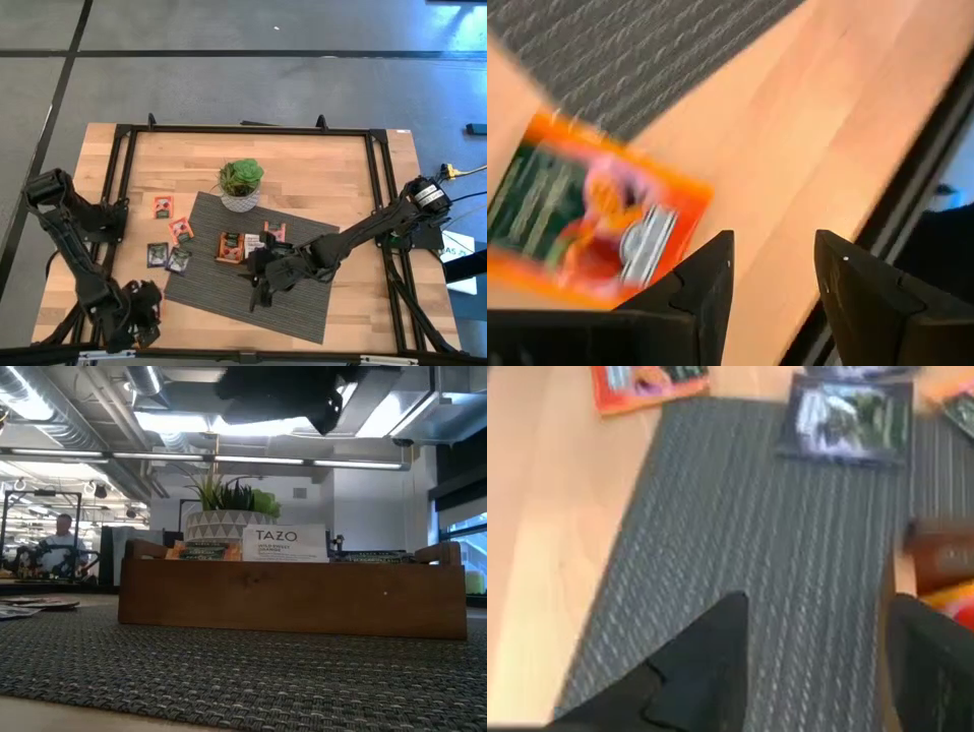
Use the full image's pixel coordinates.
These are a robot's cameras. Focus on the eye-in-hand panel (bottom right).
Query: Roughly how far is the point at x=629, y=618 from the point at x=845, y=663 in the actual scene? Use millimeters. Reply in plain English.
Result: Best guess: 108 mm.
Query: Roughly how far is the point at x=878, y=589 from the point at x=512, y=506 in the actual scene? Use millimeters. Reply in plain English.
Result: Best guess: 212 mm.
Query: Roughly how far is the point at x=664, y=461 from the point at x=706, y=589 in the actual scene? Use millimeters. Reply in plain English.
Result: Best guess: 91 mm.
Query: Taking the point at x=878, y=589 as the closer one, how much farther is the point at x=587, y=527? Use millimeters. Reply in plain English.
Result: Approximately 41 mm.
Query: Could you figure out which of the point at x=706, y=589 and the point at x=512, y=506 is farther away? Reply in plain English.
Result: The point at x=512, y=506 is further away.
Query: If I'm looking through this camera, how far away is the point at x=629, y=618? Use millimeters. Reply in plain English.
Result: 278 mm or so.
